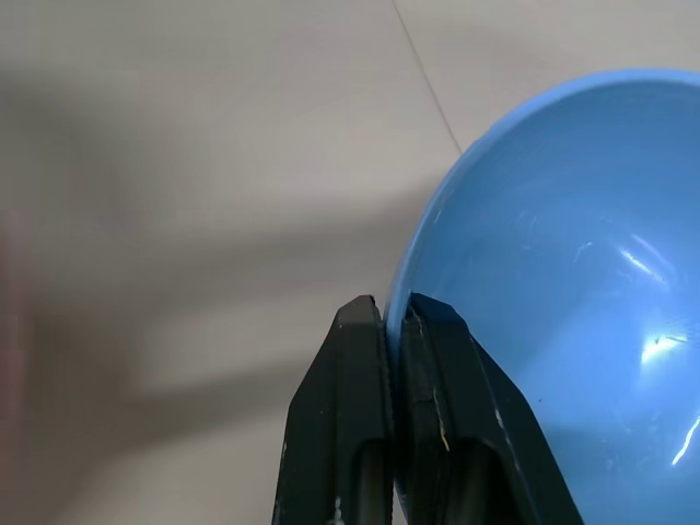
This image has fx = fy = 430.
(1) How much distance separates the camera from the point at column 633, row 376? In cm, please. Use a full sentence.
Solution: From the lens, the point at column 633, row 376 is about 13.5 centimeters away.
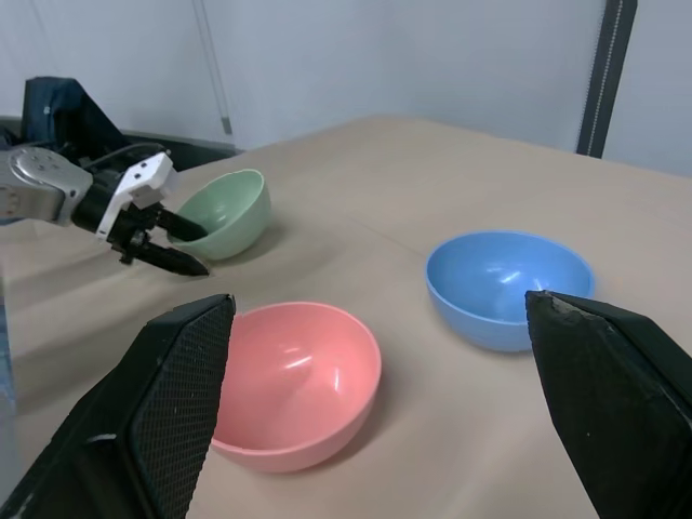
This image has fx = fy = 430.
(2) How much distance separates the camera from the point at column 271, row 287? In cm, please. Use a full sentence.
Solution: From the lens, the point at column 271, row 287 is about 43.2 centimeters away.
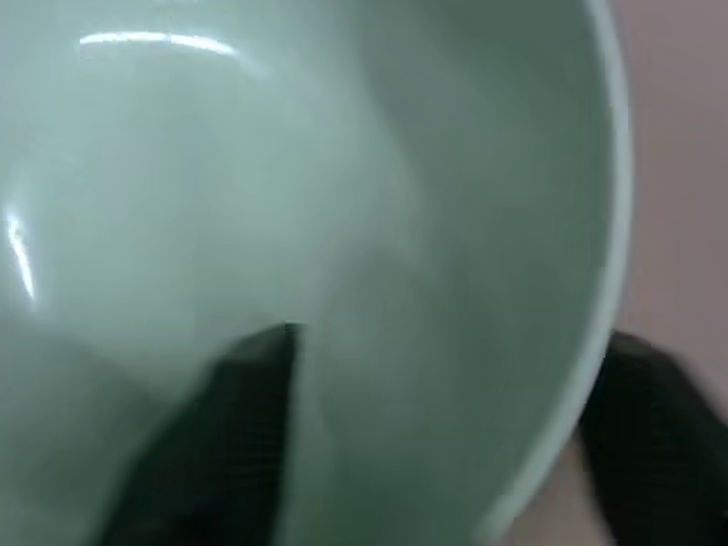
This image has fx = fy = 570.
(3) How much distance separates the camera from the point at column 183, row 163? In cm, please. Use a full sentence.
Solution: From the lens, the point at column 183, row 163 is about 11.5 centimeters away.
